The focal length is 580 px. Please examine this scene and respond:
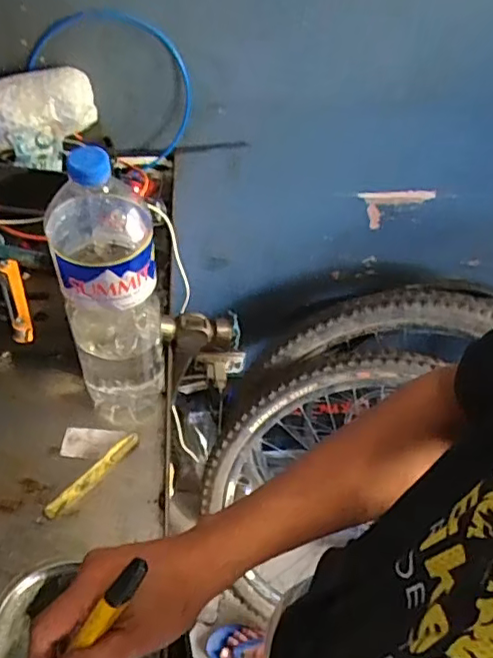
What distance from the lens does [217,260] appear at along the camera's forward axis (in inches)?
43.59

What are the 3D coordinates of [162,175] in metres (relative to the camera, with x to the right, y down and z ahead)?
(-0.131, -0.234, 0.910)

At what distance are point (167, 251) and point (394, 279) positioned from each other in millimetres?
558

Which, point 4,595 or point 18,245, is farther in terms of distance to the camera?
point 18,245

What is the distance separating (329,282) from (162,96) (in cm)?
50.3

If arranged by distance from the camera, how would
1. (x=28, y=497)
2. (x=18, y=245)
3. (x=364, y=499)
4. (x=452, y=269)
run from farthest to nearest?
(x=452, y=269) > (x=18, y=245) > (x=28, y=497) > (x=364, y=499)

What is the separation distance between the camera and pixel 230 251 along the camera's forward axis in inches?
43.05

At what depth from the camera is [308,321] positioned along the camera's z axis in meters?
1.125

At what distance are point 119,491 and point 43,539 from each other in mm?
89

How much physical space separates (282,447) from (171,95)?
3.224ft

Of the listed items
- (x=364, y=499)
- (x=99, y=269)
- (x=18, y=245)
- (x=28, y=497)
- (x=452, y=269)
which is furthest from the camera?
(x=452, y=269)

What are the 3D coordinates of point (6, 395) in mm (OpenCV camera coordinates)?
(-283, 78, 663)

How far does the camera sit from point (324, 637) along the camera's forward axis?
0.414 m

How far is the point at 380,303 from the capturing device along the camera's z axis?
3.520 ft

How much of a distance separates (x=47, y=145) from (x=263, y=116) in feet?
1.043

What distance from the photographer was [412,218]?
1082 millimetres

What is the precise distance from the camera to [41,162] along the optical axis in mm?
793

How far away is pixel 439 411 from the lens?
415 mm

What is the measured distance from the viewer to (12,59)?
2.635ft

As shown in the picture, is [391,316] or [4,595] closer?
[4,595]

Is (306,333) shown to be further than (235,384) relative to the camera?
No

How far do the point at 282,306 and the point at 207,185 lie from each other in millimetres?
347

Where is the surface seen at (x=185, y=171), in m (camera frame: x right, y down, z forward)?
(-0.100, -0.252, 0.960)
